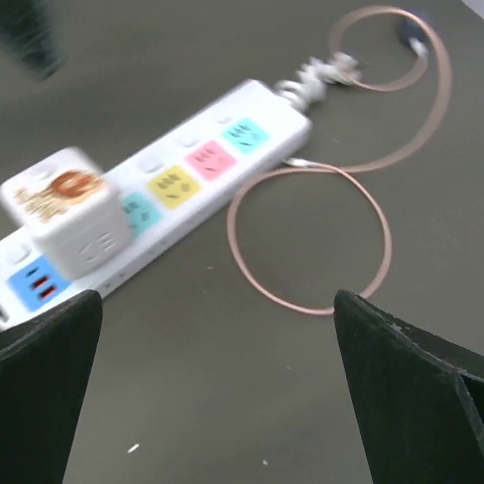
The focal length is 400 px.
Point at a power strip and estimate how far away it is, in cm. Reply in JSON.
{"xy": [189, 173], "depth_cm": 33.3}
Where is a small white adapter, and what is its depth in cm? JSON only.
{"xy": [65, 204], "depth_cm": 23.4}
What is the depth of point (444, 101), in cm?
43.7
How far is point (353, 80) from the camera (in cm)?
43.0
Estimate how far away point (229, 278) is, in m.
0.33
